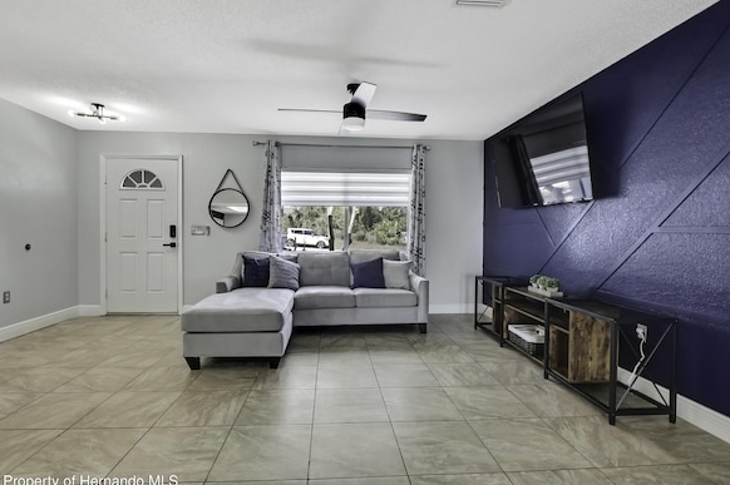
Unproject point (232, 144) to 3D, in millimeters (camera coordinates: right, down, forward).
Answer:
(-1868, -1378, 4917)

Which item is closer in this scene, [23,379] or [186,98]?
[23,379]

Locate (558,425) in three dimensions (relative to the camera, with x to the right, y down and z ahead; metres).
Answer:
(1.20, 1.14, 2.26)

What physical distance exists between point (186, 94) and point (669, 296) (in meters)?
4.36

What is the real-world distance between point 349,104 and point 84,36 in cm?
196

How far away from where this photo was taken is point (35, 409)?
2.32m

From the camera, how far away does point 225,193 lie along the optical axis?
16.1 feet

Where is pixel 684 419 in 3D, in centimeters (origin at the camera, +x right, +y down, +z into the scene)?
(204, 113, 235)

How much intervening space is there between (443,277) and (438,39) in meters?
3.42

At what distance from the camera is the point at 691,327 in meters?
2.28

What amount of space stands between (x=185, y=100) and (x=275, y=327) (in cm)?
256

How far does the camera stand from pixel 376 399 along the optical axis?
256cm

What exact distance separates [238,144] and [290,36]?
278cm

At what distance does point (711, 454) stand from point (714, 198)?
4.70ft

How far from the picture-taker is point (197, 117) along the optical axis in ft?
13.7

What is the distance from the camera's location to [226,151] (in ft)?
16.1

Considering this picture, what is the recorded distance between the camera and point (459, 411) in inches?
94.6

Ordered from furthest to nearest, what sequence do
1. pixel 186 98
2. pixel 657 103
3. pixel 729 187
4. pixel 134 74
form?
pixel 186 98 > pixel 134 74 > pixel 657 103 > pixel 729 187

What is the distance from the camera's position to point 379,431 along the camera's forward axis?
2.14 meters

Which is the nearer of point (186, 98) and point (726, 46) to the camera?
point (726, 46)

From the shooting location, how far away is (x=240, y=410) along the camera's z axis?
7.76ft

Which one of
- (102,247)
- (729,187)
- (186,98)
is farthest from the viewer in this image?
(102,247)

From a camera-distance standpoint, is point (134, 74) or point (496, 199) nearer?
point (134, 74)
